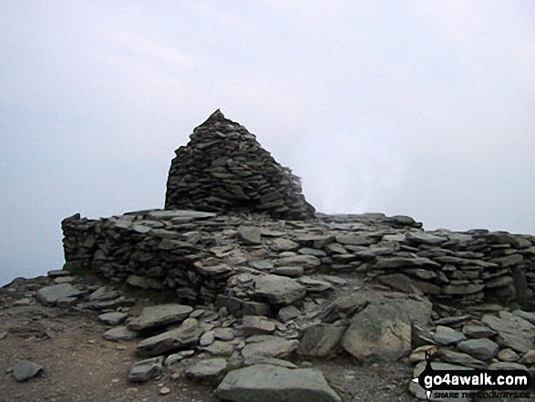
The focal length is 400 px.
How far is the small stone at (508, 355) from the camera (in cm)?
557.0
